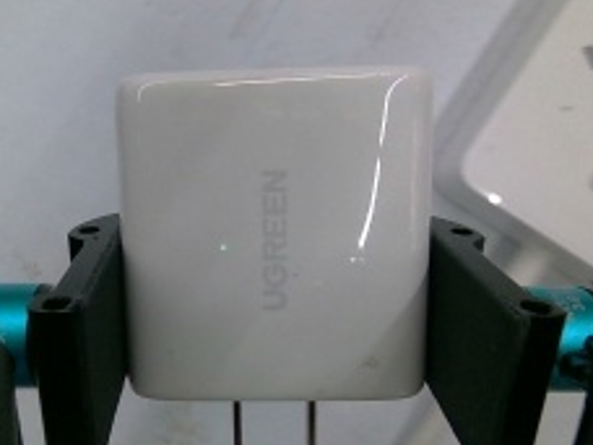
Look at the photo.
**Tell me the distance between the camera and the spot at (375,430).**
Approx. 21.3 centimeters.

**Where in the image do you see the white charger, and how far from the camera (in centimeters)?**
(271,232), 8.4 centimeters

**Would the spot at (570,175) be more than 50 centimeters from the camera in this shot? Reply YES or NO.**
NO.

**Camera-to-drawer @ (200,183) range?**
I don't see the drawer anywhere in the frame.

